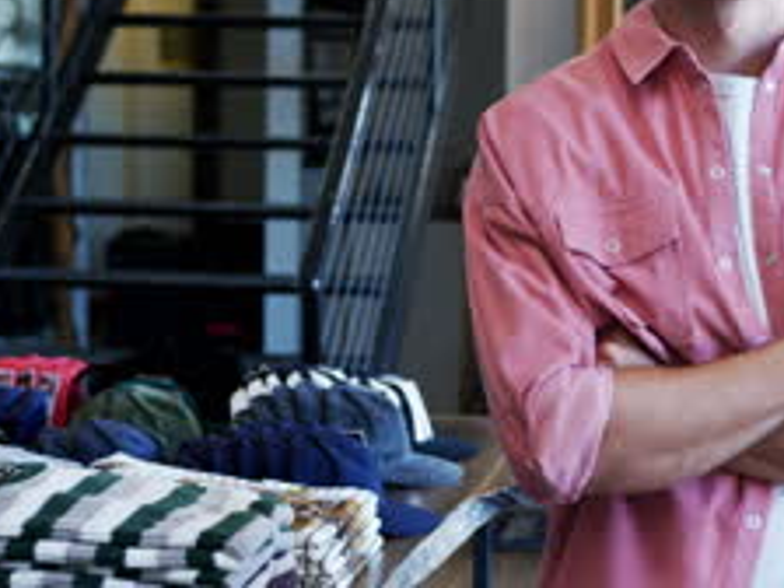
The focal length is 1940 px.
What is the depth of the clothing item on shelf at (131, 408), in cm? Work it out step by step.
Endpoints: (90, 395), (203, 434)
Real span ≈ 16.5 cm
Span in pixels = √((203 - 90)² + (434 - 395)²) = 120 px
Distance from the camera = focal length · real span / span in pixels = 1940 · 16.5 / 120 = 266.8 cm
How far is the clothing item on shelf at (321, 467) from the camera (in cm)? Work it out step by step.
Endpoints: (194, 439), (437, 523)
Real span ≈ 31.8 cm
Span in pixels = √((437 - 194)² + (523 - 439)²) = 257 px
Distance from the camera = focal length · real span / span in pixels = 1940 · 31.8 / 257 = 240.0 cm
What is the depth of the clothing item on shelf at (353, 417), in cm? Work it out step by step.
Endpoints: (257, 398), (458, 482)
Real span ≈ 29.8 cm
Span in pixels = √((458 - 257)² + (482 - 398)²) = 218 px
Distance from the camera = focal length · real span / span in pixels = 1940 · 29.8 / 218 = 265.2 cm
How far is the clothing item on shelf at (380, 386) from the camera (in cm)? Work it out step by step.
Endpoints: (227, 402), (472, 448)
Real span ≈ 35.7 cm
Span in pixels = √((472 - 227)² + (448 - 402)²) = 249 px
Distance from the camera = focal length · real span / span in pixels = 1940 · 35.7 / 249 = 278.1 cm
